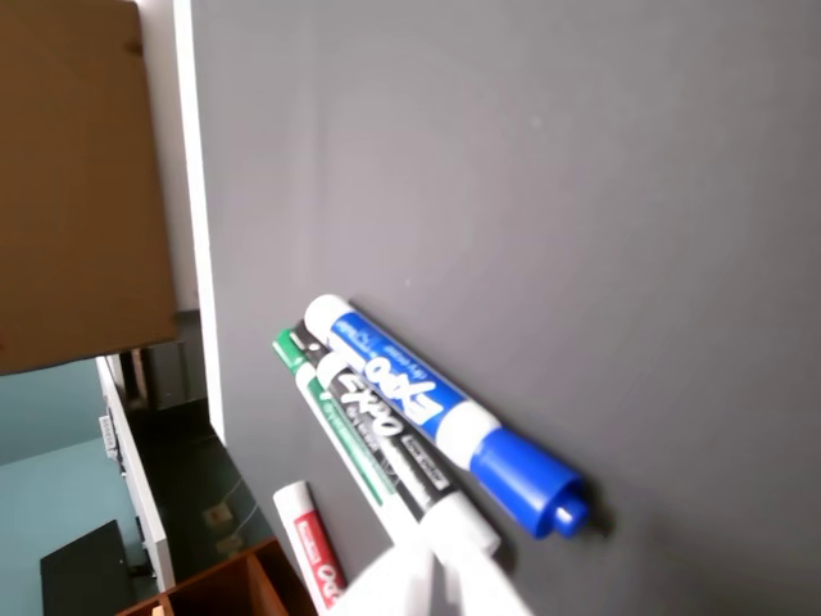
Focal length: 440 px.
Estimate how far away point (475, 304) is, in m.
0.127
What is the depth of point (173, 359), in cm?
234.1
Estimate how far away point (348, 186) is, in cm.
16.8
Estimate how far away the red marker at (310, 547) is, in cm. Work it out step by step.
Actual size ≈ 1.7 cm
Opposite edges: (295, 554), (327, 541)
Size in the image = √((327 - 295)² + (554 - 541)²) = 35 px
Distance from the camera = focal length × actual size / size in the image = 440 × 1.7 / 35 = 21.4 cm
